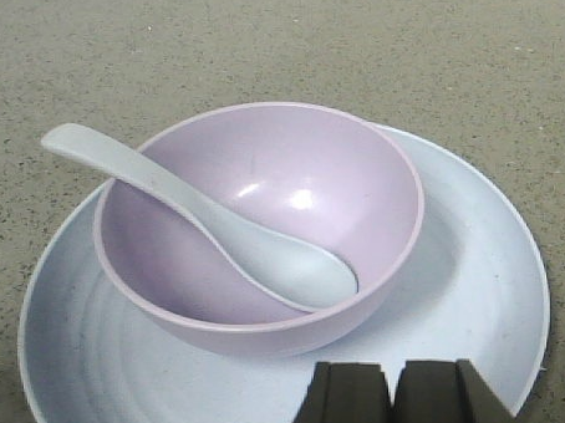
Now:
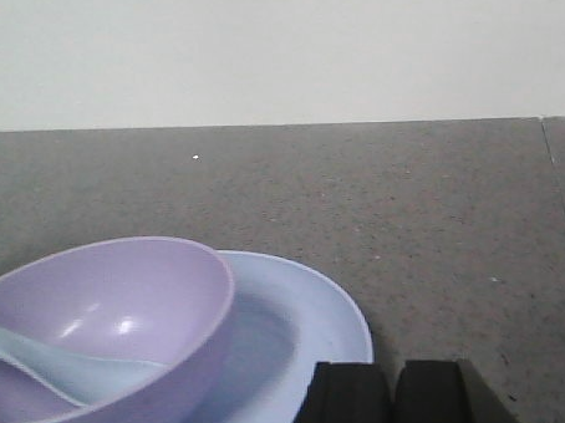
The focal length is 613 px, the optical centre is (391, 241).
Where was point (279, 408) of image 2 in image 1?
[432, 334]
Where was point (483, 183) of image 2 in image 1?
out of view
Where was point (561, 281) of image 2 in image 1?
out of view
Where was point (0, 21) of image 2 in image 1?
out of view
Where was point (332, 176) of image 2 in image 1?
[523, 44]
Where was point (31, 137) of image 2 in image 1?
out of view
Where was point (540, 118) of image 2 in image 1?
out of view
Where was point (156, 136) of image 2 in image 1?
out of view
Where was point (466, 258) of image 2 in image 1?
out of view
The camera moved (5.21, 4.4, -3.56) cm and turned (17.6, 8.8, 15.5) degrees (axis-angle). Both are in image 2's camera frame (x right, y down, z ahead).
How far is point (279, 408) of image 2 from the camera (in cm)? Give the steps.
In image 1: (432, 334)
Lens distortion: small
Corrected for the turn = (432, 334) rotated by (-17.6, -8.8, -15.5) degrees = (390, 537)
Shift in y = 537 - 408 = 129 px
Pixels from centre = 537 - 241 = 296 px
Depth = (focal length * move down - pixels from centre * move ahead) / shift = (613 * 4.4 - 296 * (-3.56)) / 129 = (2697.2 - (-1053.76)) / 129 = 3750.96 / 129 = 29.1 cm
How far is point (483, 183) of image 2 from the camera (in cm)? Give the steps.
In image 1: out of view, so can't triangulate
Estimated depth ≈ 49.4 cm
